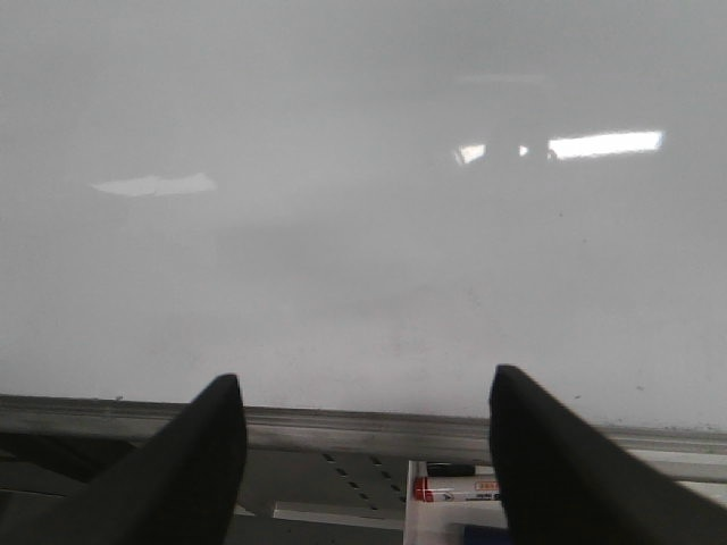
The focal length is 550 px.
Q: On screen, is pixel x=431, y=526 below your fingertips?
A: Yes.
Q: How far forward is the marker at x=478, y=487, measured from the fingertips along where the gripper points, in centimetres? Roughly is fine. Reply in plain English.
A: To be level with the marker at x=478, y=487, the gripper must still advance 18 centimetres.
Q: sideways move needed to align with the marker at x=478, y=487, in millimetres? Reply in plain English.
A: Compared with the fingertips, the marker at x=478, y=487 sits off to the side by 73 millimetres to the right.
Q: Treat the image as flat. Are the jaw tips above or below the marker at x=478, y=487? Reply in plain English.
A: In the image, the jaw tips are above the marker at x=478, y=487.
